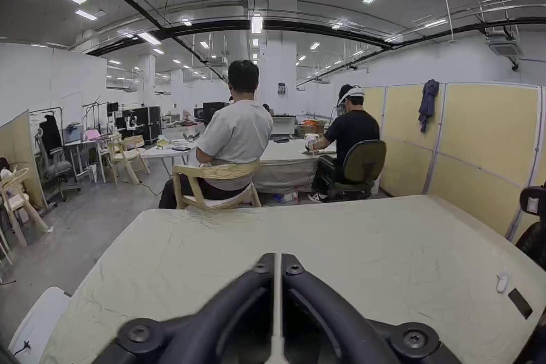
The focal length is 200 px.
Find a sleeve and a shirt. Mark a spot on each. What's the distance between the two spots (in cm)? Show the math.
Sleeve: at (218, 133), depth ≈ 97.2 cm
Shirt: at (354, 127), depth ≈ 149.6 cm
Offset across the image ≈ 92.5 cm
Depth offset = 149.6 - 97.2 = 52.4 cm
Distance = sqrt(offset across the image^2 + depth offset^2) = sqrt(92.5^2 + 52.4^2) = 106.3 cm
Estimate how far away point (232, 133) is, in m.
1.01
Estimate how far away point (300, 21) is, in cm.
540.4
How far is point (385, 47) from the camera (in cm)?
574.5
